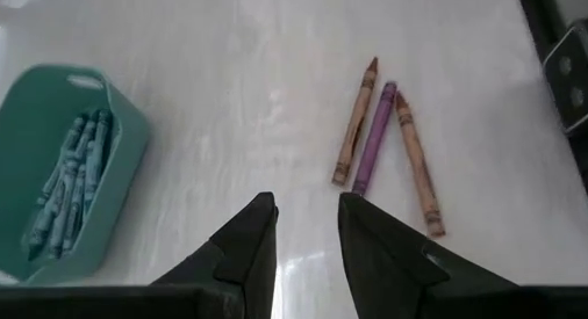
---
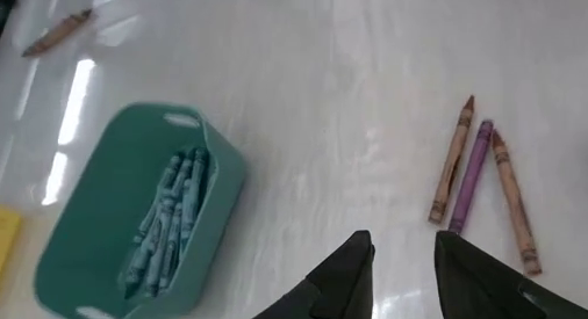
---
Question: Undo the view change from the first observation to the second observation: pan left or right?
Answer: right

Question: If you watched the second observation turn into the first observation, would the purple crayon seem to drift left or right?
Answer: left

